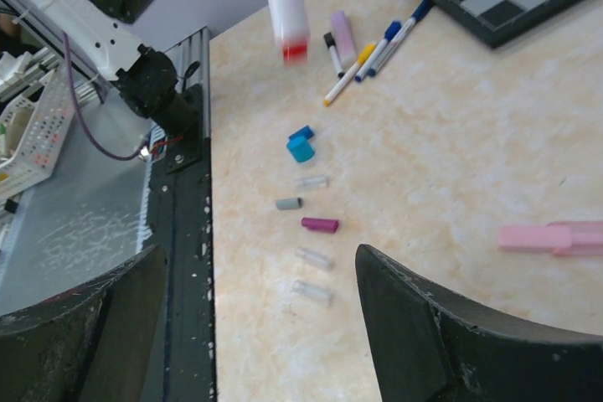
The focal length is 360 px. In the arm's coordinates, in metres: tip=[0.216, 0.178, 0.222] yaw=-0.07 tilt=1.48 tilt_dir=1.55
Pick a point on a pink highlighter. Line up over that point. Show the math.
Pink highlighter: at (562, 238)
Where the gripper would land: (379, 355)
Gap right in the image: about 0.159 m
Gap up in the image: about 0.069 m
Image right, in the arm's axes = (cos(yaw), sin(yaw)) = (cos(-0.07), sin(-0.07)) = (0.998, -0.070)
Image up, in the arm's axes = (-sin(yaw), cos(yaw)) = (0.070, 0.998)
Move = gap right * image right + gap up * image up = 0.159 * (0.998, -0.070) + 0.069 * (0.070, 0.998) = (0.164, 0.058) m
New position = tip + move = (0.216, 0.178) + (0.164, 0.058) = (0.380, 0.236) m
Distance to move = sqrt(0.164^2 + 0.058^2) = 0.174 m
Lined up before the move (within 0.02 m)? 0.174 >= 0.02, so no
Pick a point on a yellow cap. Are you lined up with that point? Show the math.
Yellow cap: at (368, 50)
Where the gripper would land: (379, 355)
Gap right in the image: about 0.054 m (measured in the arm's xy plane; from this camera angle, the point appears left of the landing spot)
Gap up in the image: about 0.384 m
Image right, in the arm's axes = (cos(yaw), sin(yaw)) = (cos(-0.07), sin(-0.07)) = (0.998, -0.070)
Image up, in the arm's axes = (-sin(yaw), cos(yaw)) = (0.070, 0.998)
Move = gap right * image right + gap up * image up = 0.054 * (0.998, -0.070) + 0.384 * (0.070, 0.998) = (0.081, 0.379) m
New position = tip + move = (0.216, 0.178) + (0.081, 0.379) = (0.297, 0.557) m
Distance to move = sqrt(0.081^2 + 0.379^2) = 0.388 m
Lined up (within 0.02 m)? 0.388 >= 0.02, so no
